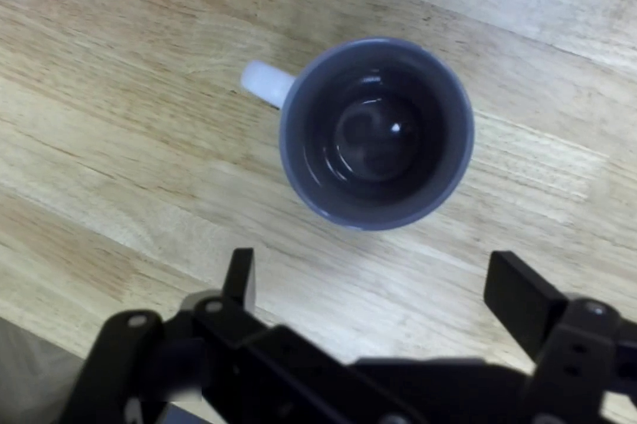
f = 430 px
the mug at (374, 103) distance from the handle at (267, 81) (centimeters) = 9
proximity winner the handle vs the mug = handle
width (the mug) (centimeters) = 8
